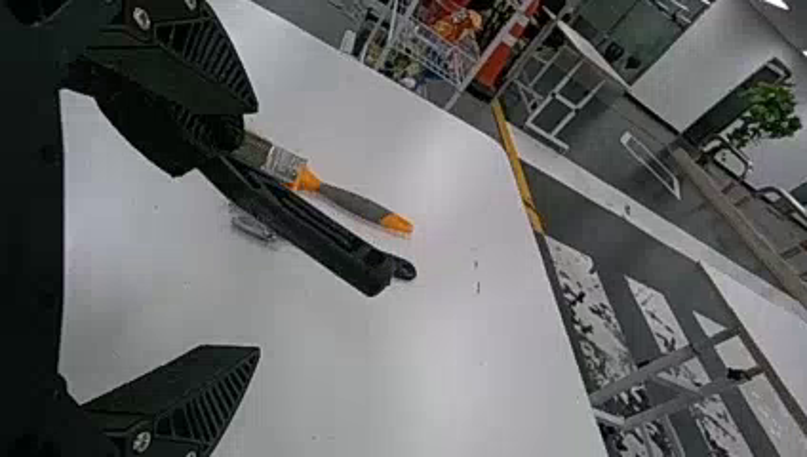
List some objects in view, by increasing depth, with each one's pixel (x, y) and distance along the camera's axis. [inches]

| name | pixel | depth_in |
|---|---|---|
| white metal rack | [457, 63] | 52.9 |
| green potted plant | [771, 113] | 235.4 |

